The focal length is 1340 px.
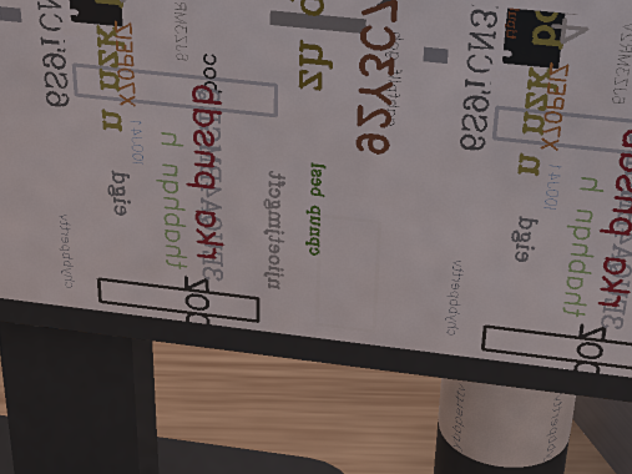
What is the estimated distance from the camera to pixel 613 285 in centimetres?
45.5

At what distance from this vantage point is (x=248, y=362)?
28.13 inches

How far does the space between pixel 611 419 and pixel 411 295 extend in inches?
8.26

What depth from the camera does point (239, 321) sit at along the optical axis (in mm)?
492

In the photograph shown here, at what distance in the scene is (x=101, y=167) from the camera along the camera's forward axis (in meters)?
0.47

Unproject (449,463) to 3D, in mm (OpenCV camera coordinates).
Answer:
(60, 102, 603)

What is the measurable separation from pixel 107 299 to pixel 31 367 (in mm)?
59

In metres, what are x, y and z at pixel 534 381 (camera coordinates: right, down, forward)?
(0.079, 0.052, 0.482)

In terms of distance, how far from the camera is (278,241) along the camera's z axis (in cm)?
47.2

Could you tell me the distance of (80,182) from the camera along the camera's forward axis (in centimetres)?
47.5

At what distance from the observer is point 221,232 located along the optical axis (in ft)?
1.56

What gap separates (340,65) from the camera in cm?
43.3

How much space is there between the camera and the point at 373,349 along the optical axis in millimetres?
488

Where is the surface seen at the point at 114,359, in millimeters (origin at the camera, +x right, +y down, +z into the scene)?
(-79, 48, 526)
